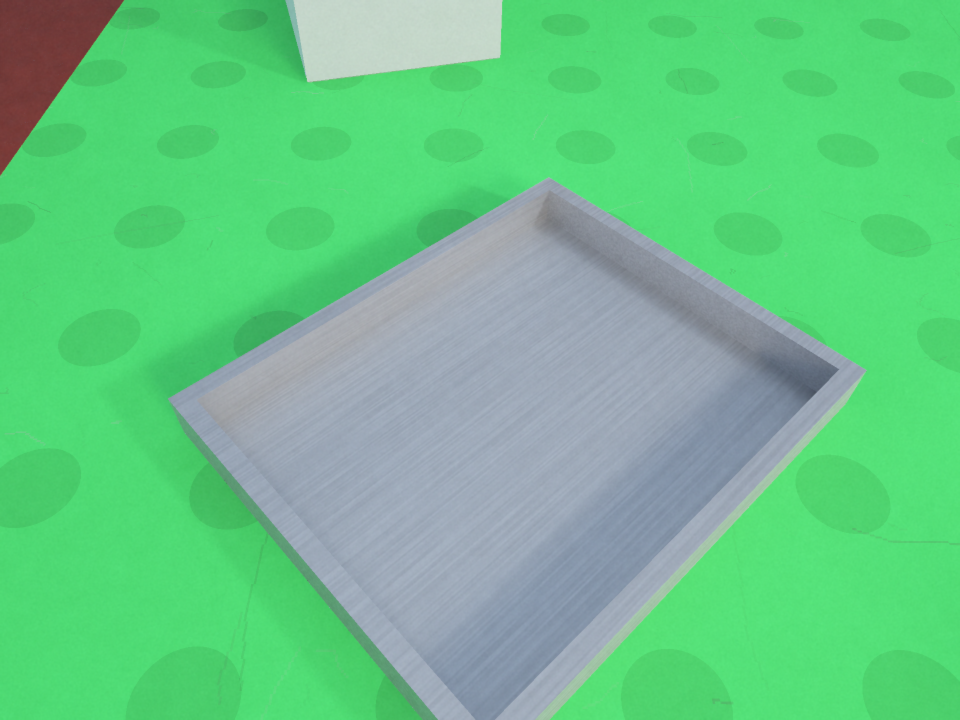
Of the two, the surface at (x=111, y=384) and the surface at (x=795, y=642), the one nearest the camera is the surface at (x=795, y=642).
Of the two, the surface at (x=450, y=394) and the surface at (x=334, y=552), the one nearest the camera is the surface at (x=334, y=552).
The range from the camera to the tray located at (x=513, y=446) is 19 centimeters.
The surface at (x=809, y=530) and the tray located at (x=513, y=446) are 8 centimeters apart.
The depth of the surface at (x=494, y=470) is 19 centimeters.
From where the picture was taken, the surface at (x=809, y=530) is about 18 centimeters away.
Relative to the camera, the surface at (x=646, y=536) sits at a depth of 18 centimeters.
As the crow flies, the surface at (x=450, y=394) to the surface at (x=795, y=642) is 10 centimeters.
